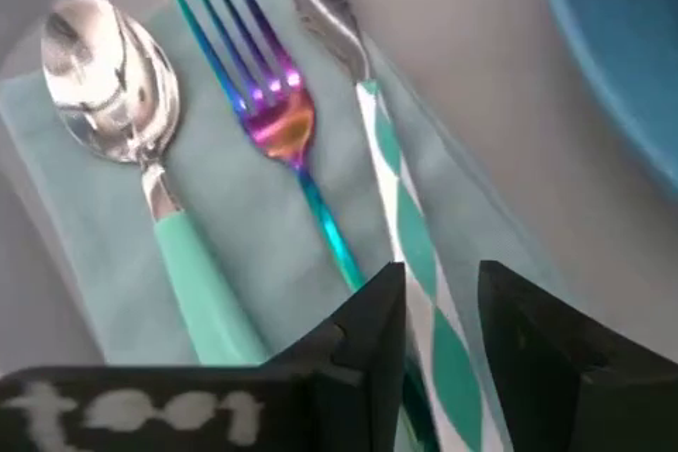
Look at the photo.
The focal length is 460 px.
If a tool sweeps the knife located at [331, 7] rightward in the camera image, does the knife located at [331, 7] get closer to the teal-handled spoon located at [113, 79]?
No
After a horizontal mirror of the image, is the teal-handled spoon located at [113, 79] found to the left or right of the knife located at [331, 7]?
Right
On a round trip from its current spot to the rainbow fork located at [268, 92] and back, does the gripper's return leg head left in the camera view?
No
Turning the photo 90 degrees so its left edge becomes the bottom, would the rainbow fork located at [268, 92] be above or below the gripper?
Below
